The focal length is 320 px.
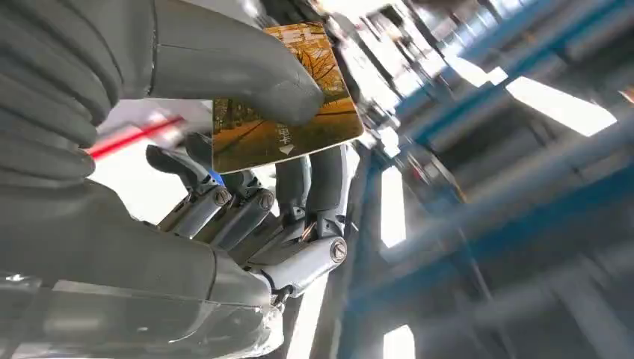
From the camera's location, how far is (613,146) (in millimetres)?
1956

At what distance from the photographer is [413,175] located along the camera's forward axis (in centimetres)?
235.1

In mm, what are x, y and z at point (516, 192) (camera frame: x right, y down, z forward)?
(1365, 74, 2206)

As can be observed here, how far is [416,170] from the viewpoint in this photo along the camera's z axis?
7.650 ft

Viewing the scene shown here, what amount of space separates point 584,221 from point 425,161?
97.1 cm

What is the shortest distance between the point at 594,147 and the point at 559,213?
464 mm

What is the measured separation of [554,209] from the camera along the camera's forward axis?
201.9 cm

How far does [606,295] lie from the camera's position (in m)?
1.58

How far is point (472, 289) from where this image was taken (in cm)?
209.7

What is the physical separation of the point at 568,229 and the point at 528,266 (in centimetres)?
31.8

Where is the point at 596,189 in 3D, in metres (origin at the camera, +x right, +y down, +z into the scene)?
(1.665, 0.046, 1.907)

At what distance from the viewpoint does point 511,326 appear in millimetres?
1807

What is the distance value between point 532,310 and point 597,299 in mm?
299

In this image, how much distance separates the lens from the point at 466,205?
232.6cm

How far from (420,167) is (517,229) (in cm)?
74.1

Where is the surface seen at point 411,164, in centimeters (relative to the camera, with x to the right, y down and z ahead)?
(68.5, -12.9, 235.6)

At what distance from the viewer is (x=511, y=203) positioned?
224.7 cm
